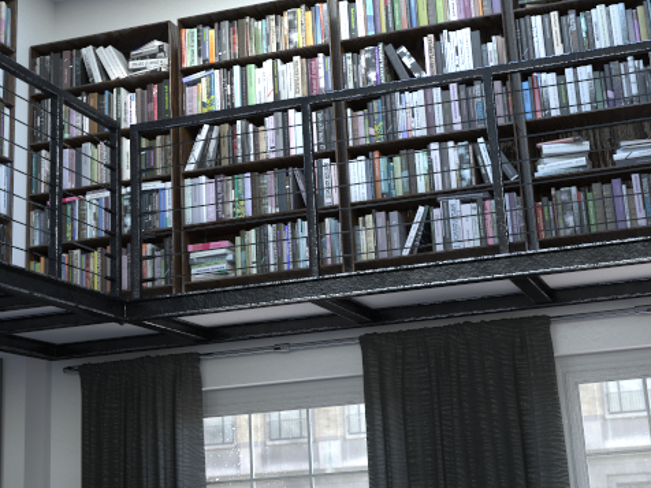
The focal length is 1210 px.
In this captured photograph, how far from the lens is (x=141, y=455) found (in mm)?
6283

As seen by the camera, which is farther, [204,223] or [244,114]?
[204,223]

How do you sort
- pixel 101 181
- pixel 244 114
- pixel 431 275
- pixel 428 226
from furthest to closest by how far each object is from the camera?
pixel 101 181 > pixel 428 226 > pixel 244 114 > pixel 431 275

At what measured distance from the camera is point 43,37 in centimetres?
691

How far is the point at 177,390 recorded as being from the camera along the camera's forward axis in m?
6.30

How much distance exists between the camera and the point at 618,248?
16.0 ft

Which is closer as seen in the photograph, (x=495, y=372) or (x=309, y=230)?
(x=309, y=230)

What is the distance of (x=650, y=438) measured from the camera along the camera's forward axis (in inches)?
225

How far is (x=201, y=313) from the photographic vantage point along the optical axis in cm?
542

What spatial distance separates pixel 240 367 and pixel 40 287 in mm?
1653

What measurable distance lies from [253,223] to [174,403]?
1.00m

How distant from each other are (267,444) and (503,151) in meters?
1.93

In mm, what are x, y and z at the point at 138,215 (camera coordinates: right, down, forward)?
(-855, -134, 5589)

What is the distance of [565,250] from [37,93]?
3.21 metres

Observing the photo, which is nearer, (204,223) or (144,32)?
(204,223)

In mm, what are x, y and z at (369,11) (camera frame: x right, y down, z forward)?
(227, -1191, 6135)

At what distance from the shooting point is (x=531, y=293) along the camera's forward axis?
18.0 feet

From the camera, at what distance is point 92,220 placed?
252 inches

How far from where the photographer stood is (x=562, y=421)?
5.85m

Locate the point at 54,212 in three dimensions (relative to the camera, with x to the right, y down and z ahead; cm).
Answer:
(-112, -13, 504)

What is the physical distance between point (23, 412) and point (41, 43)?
6.81 ft

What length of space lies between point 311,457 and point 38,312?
1.58 meters

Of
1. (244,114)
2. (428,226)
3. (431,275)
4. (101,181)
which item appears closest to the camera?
(431,275)
